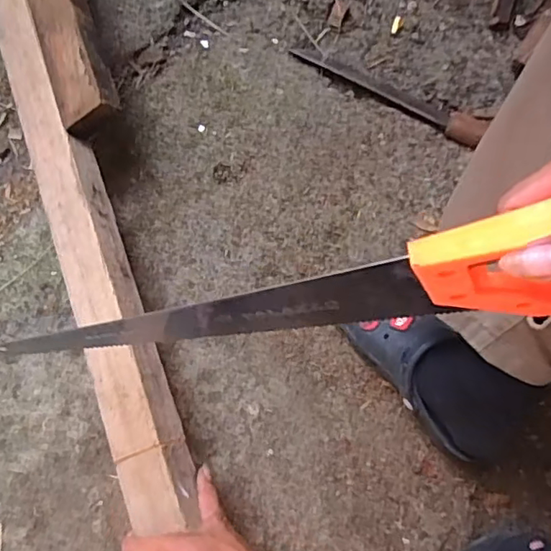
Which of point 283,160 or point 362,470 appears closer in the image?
point 362,470

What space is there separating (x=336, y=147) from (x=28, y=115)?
38.7 cm

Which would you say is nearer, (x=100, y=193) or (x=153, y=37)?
(x=100, y=193)

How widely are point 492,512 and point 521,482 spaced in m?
0.052

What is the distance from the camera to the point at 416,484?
2.116 ft

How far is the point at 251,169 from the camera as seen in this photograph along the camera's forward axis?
723mm

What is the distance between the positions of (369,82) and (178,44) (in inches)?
10.67

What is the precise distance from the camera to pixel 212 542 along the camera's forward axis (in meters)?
0.470

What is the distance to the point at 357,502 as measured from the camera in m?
0.632

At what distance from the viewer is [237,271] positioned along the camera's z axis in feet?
2.228

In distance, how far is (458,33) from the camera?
828mm

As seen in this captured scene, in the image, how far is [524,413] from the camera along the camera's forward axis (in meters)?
0.721

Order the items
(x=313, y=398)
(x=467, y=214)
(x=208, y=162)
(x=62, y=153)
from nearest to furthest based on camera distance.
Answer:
(x=467, y=214) → (x=62, y=153) → (x=313, y=398) → (x=208, y=162)

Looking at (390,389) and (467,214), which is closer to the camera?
(467,214)

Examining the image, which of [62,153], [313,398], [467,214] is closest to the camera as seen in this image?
[467,214]

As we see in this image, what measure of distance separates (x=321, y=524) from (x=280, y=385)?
155 millimetres

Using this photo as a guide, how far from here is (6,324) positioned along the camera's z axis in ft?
2.039

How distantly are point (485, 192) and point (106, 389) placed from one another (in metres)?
0.386

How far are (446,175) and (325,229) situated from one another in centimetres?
18.0

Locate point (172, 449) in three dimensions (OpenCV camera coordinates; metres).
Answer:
(-0.097, 0.163, 0.510)

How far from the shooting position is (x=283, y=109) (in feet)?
2.450

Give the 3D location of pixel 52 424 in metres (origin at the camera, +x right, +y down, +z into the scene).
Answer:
(-0.252, 0.167, 0.600)

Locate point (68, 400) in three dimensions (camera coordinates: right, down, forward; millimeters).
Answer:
(-237, 142, 612)
